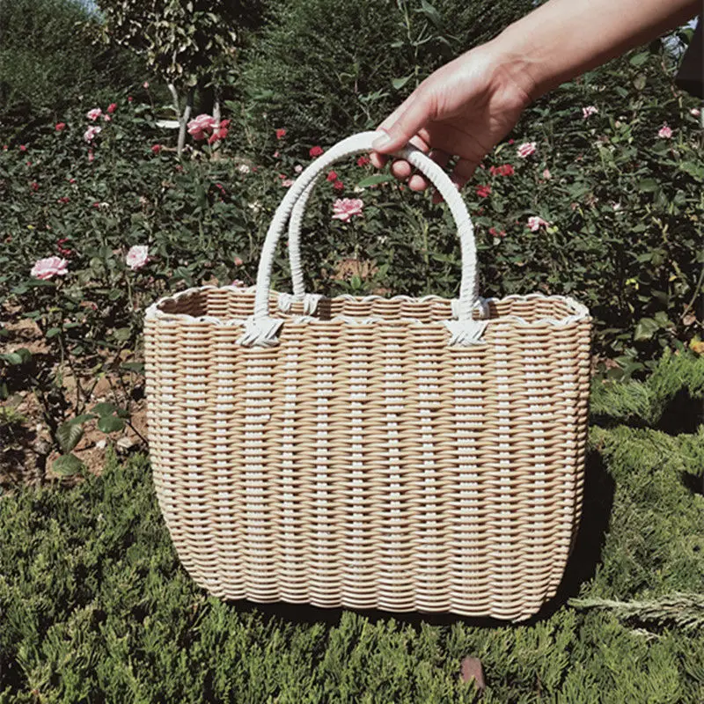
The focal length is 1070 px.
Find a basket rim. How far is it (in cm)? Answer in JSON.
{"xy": [370, 319], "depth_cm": 75.2}
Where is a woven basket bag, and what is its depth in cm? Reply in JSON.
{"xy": [370, 435], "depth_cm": 75.2}
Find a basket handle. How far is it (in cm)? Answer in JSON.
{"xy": [301, 192], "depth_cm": 81.2}
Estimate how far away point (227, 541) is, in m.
0.79
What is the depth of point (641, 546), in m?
0.94
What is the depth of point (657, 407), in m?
1.20
